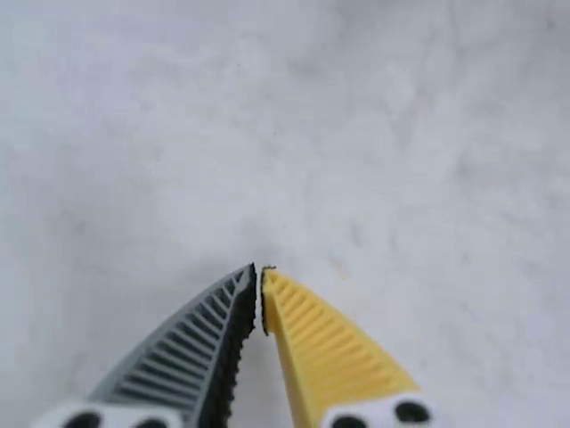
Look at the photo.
Give me the range from the camera to the point at (85, 283). (Unit: cm) Roughly is fine. Say it as you would aloud.
Answer:
eighteen centimetres
How far off is the point at (286, 179) from whoever took this picture? (Unit: cm) Roughly is fine. Say it as you would aloud.
Answer:
seventeen centimetres
In this image, which is closer: the point at (389, 29) or the point at (5, 34)?
Answer:
the point at (389, 29)
From this vantage point, how far off is the point at (191, 253)? (Unit: cm) Roughly is fine. Say it as you would aloud.
Answer:
seventeen centimetres
